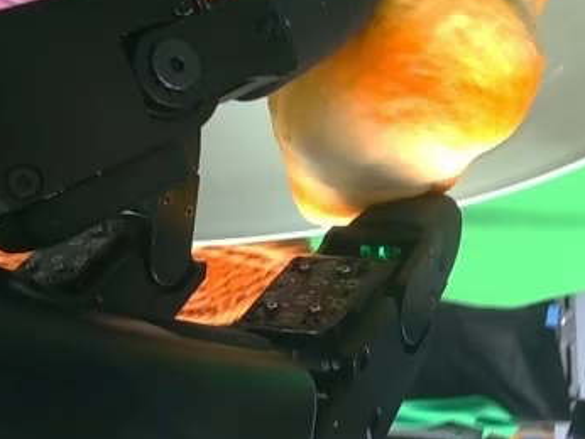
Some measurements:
<question>the depth at point (470, 215) in millimeters? Just the number.</question>
<answer>410</answer>
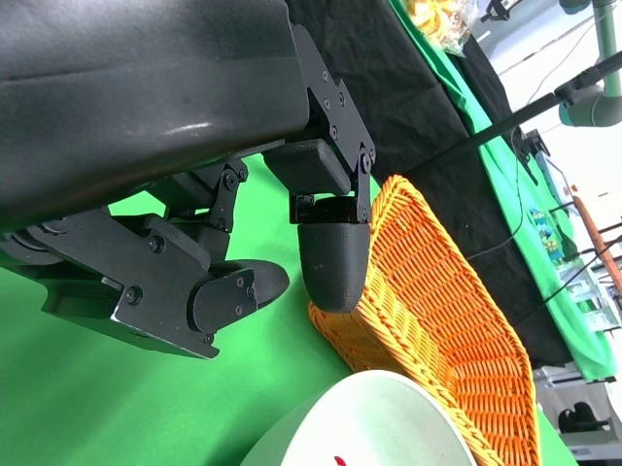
<question>the depth at point (393, 327) in millimeters? Just the number.</question>
<answer>270</answer>
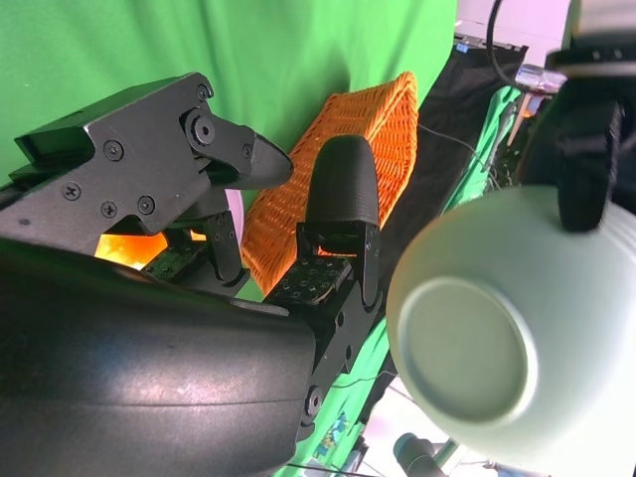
<question>the depth at point (441, 181) in millimeters? Just the number.</question>
<answer>955</answer>
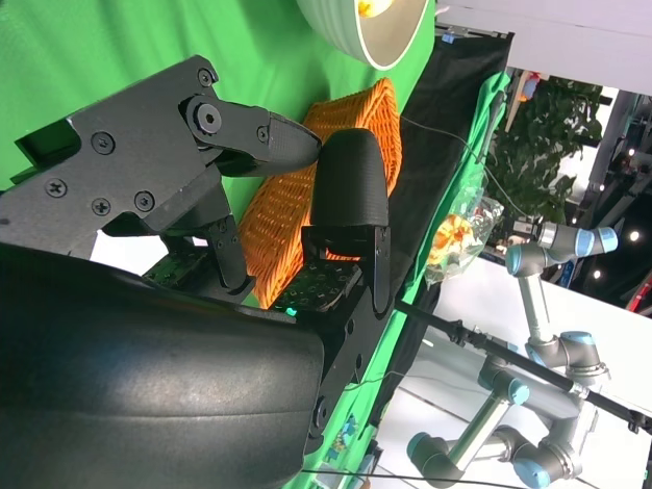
<question>the depth at point (583, 301) in millimeters? Just the number.</question>
<answer>1663</answer>
